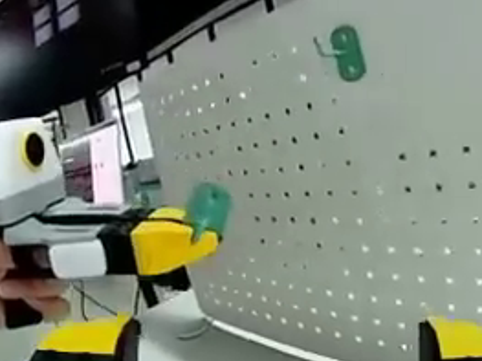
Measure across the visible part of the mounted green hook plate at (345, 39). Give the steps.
Real size ≈ 4.4 cm
Edge pixels: (332, 31), (358, 80)
Size in the image = √((358 - 332)² + (80 - 31)²) = 55 px
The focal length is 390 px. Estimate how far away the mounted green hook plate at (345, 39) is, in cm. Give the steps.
Depth = focal length × real size / size in the image = 390 × 4.4 / 55 = 31.2 cm
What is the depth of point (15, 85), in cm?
79.5
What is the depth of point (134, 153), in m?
5.071
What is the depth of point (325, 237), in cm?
35.0
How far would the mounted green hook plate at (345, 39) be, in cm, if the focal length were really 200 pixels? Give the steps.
Depth = focal length × real size / size in the image = 200 × 4.4 / 55 = 16.0 cm
